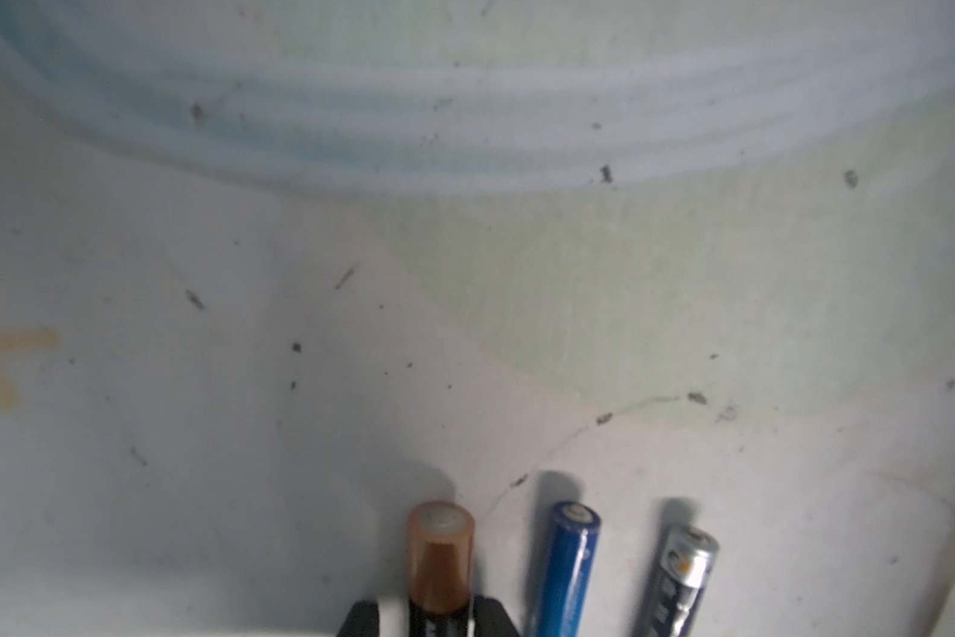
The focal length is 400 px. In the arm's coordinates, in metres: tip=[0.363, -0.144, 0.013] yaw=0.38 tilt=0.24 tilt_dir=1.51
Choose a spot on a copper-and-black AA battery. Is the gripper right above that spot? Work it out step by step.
Copper-and-black AA battery: pixel (440, 548)
Spot straight below the gripper: (427, 600)
Offset right in the image ≈ 0.001 m
Offset up in the image ≈ 0.020 m
Image right, in the arm's axes = (cos(yaw), sin(yaw)) = (cos(0.38), sin(0.38)) = (0.929, 0.371)
Image up, in the arm's axes = (-sin(yaw), cos(yaw)) = (-0.371, 0.929)
Move = offset right · image right + offset up · image up = 0.001 · (0.929, 0.371) + 0.020 · (-0.371, 0.929) = (-0.006, 0.019) m
Goal = tip + move = (0.363, -0.144) + (-0.006, 0.019) = (0.357, -0.125) m
Length of the move = √((-0.006)² + 0.019²) = 0.01992 m
Lined up (within 0.02 m)? 0.01992 < 0.02, so yes
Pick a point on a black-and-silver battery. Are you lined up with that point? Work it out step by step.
Black-and-silver battery: pixel (684, 565)
Spot straight below the gripper: (427, 600)
Offset right in the image ≈ 0.057 m
Offset up in the image ≈ 0.010 m
Image right, in the arm's axes = (cos(yaw), sin(yaw)) = (cos(0.38), sin(0.38)) = (0.929, 0.371)
Image up, in the arm's axes = (-sin(yaw), cos(yaw)) = (-0.371, 0.929)
Move = offset right · image right + offset up · image up = 0.057 · (0.929, 0.371) + 0.010 · (-0.371, 0.929) = (0.049, 0.030) m
Goal = tip + move = (0.363, -0.144) + (0.049, 0.030) = (0.412, -0.114) m
Length of the move = √(0.049² + 0.030²) = 0.057 m
Lined up (within 0.02 m)? 0.057 ≥ 0.02, so no
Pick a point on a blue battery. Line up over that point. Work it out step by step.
Blue battery: pixel (576, 523)
Spot straight below the gripper: (427, 600)
Offset right in the image ≈ 0.031 m
Offset up in the image ≈ 0.022 m
Image right, in the arm's axes = (cos(yaw), sin(yaw)) = (cos(0.38), sin(0.38)) = (0.929, 0.371)
Image up, in the arm's axes = (-sin(yaw), cos(yaw)) = (-0.371, 0.929)
Move = offset right · image right + offset up · image up = 0.031 · (0.929, 0.371) + 0.022 · (-0.371, 0.929) = (0.021, 0.032) m
Goal = tip + move = (0.363, -0.144) + (0.021, 0.032) = (0.384, -0.112) m
Length of the move = √(0.021² + 0.032²) = 0.038 m
Lined up to begin with (within 0.02 m)? 0.038 ≥ 0.02, so no
